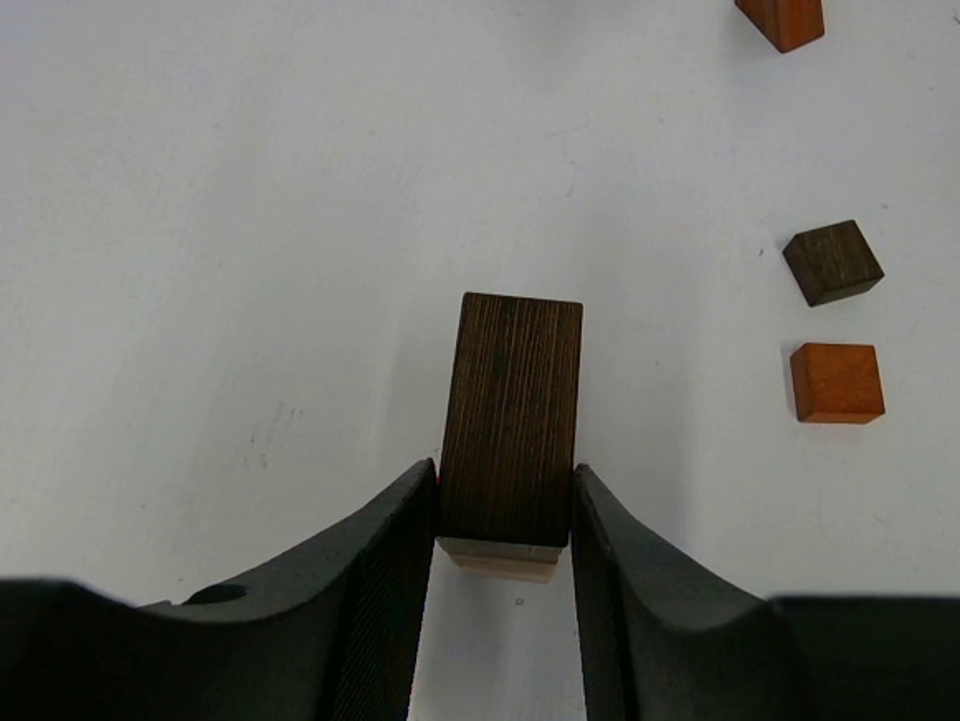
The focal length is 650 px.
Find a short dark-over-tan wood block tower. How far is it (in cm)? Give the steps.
Position in the image: (516, 372)
Endpoints: (445, 431), (573, 443)
Span in pixels = √((573 − 445)² + (443 − 431)²) = 129 px
True span ≈ 2.9 cm
Distance = focal length × true span / span in pixels = 650 × 2.9 / 129 = 14.6 cm
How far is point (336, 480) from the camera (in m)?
0.246
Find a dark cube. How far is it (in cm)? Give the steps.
Position in the image: (831, 260)
Endpoints: (796, 280), (867, 245)
Span in pixels = √((867 − 796)² + (280 − 245)²) = 79 px
True span ≈ 3.3 cm
Distance = focal length × true span / span in pixels = 650 × 3.3 / 79 = 27.2 cm
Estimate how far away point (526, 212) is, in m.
0.290
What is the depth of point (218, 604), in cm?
7.1
